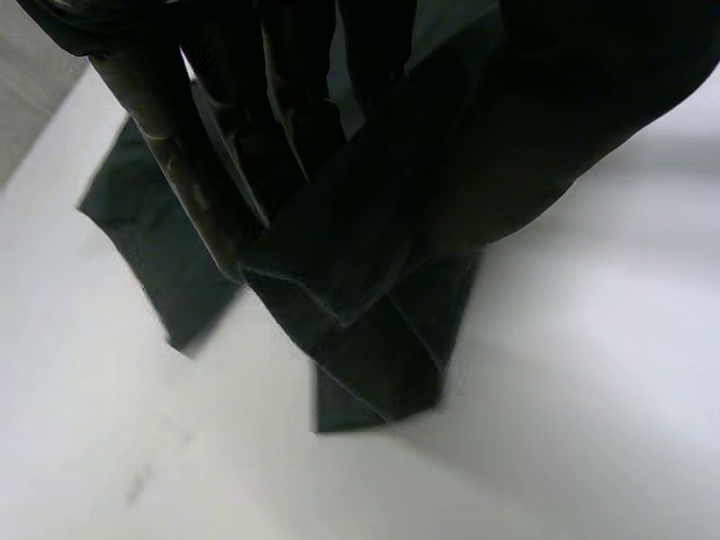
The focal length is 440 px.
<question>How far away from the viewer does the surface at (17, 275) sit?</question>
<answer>approx. 543 mm</answer>
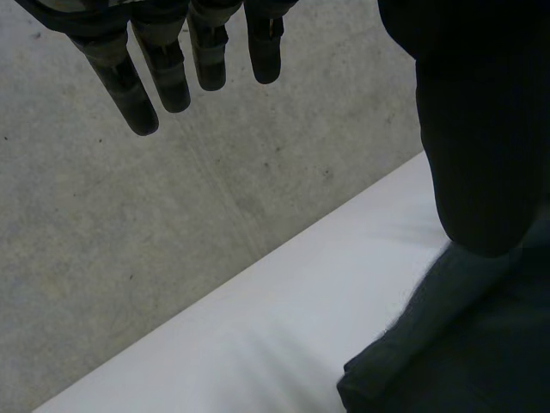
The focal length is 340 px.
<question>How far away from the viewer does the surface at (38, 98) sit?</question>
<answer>approx. 501 mm</answer>
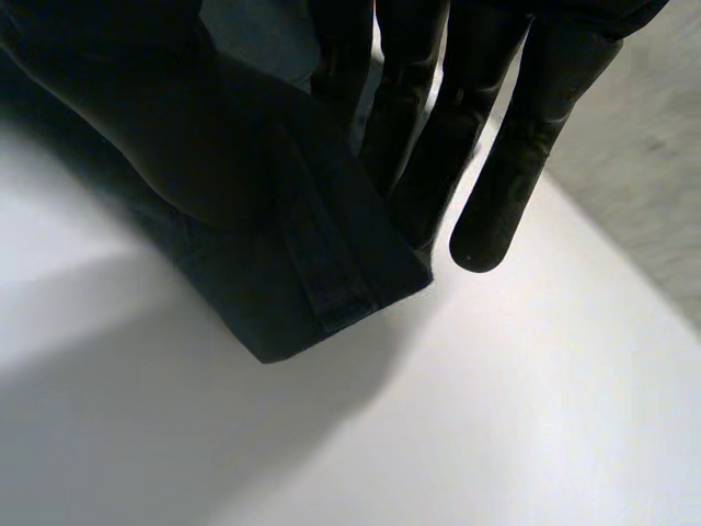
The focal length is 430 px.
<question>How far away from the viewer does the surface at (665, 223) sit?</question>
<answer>approx. 511 mm</answer>
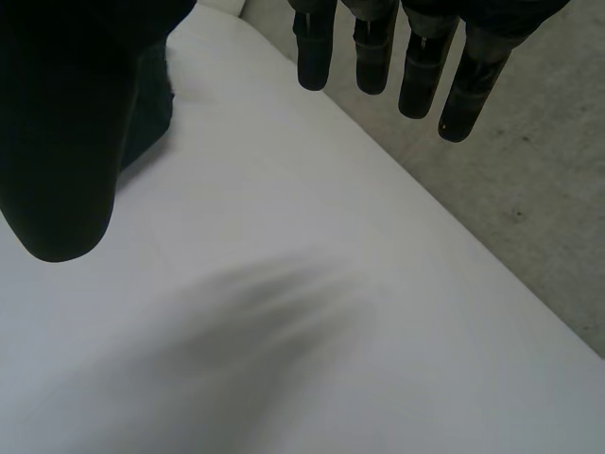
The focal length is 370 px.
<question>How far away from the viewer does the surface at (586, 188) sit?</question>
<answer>approx. 538 mm</answer>
